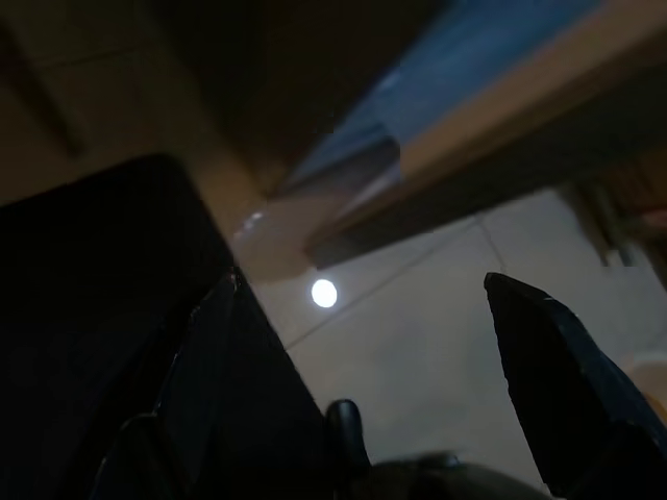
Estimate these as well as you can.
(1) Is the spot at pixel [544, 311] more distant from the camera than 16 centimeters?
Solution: No
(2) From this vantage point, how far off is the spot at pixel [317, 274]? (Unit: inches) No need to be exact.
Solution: 30 inches or so.
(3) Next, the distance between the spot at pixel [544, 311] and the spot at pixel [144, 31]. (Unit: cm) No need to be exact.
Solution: Best guess: 101 centimeters.
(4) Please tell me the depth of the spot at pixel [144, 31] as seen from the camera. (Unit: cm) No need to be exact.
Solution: I'd say 86 centimeters.
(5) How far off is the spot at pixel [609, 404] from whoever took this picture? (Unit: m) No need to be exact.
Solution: Roughly 0.07 meters.
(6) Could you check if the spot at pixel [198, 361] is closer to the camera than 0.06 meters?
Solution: No
